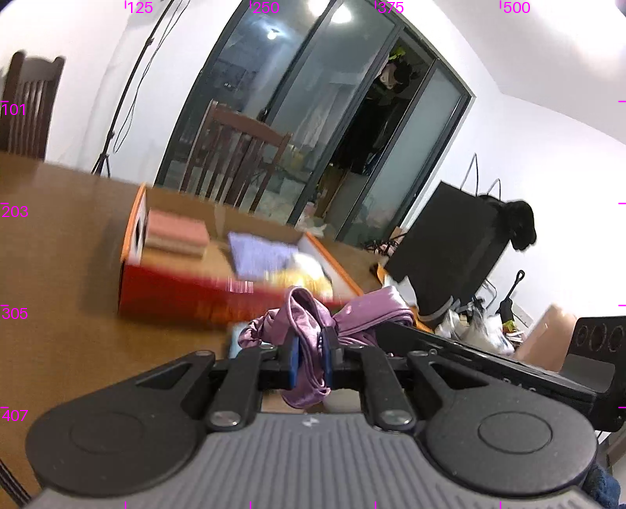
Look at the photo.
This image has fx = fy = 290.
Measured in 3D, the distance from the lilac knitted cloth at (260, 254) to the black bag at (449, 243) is 485 mm.
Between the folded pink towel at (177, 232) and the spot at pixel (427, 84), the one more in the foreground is the folded pink towel at (177, 232).
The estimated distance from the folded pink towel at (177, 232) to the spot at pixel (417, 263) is 610 mm.
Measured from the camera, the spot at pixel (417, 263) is 766 mm away.
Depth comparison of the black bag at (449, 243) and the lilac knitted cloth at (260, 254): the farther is the black bag.
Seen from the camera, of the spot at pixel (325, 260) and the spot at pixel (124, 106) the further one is the spot at pixel (124, 106).
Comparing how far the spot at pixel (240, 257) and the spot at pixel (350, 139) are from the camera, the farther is the spot at pixel (350, 139).
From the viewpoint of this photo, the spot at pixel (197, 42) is 1320 mm away.
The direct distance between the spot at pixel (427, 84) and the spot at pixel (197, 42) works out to 2015 mm.
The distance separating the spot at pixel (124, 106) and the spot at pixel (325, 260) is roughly 1705 mm.
